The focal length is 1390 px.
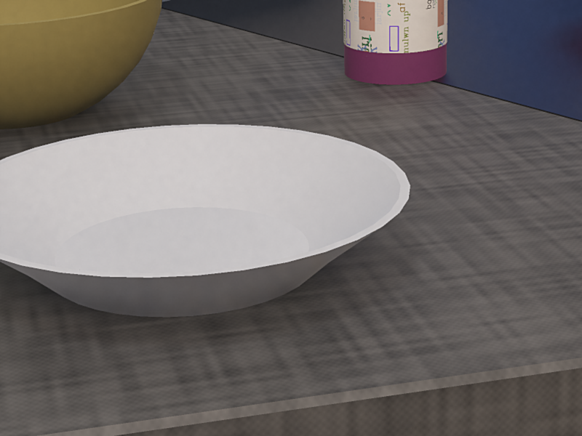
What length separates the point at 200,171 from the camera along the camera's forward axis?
493mm

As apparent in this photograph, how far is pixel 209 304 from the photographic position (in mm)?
399

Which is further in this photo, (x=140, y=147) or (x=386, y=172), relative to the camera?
(x=140, y=147)

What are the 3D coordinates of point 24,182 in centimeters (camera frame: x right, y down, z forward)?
(-9.0, -1.2, 46.8)

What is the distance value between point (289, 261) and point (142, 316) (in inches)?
2.13

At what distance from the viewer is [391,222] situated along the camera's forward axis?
475 mm

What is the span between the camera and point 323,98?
2.064 ft

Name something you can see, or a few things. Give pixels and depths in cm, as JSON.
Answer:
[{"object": "plate", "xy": [190, 214], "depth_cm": 47.6}]

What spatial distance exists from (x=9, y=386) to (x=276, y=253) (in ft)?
0.348

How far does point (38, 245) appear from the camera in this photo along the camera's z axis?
0.444m

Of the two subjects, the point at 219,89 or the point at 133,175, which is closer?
the point at 133,175

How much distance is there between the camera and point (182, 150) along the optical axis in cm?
49.8

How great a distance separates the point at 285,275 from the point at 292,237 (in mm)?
61

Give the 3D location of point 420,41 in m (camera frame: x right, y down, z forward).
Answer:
(0.060, -0.082, 0.641)

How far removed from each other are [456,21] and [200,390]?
454 millimetres

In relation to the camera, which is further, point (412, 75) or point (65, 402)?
point (412, 75)

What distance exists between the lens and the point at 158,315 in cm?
40.4

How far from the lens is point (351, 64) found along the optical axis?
0.656m
